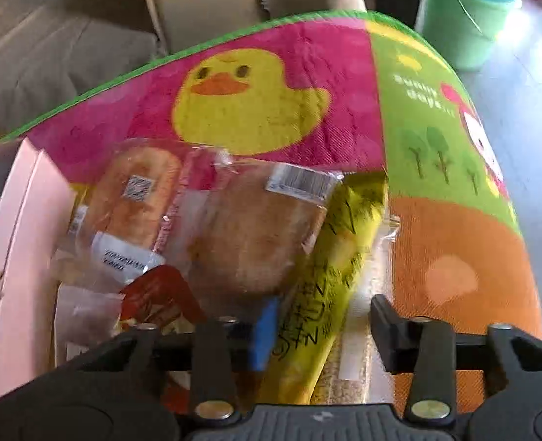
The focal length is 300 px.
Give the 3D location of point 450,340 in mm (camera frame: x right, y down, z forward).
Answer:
(49, 35, 69)

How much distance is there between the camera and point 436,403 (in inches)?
1.85

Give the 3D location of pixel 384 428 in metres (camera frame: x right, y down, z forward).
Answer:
(0.019, 0.040, 0.044)

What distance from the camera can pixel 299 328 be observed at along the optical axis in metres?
0.109

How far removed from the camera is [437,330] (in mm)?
76

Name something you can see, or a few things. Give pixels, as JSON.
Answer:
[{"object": "box", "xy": [9, 238]}, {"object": "red packet", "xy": [155, 301]}, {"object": "long yellow packet", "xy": [337, 257]}]

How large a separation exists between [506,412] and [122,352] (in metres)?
0.097

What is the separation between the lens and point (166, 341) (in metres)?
0.081

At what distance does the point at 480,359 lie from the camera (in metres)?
0.068

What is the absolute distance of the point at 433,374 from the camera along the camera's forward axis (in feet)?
0.185

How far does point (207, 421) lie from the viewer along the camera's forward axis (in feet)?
0.162

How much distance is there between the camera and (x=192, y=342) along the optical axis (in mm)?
80

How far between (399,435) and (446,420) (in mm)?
10

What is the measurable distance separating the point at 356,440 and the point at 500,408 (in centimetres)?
3.1

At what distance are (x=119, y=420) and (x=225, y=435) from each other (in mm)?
22
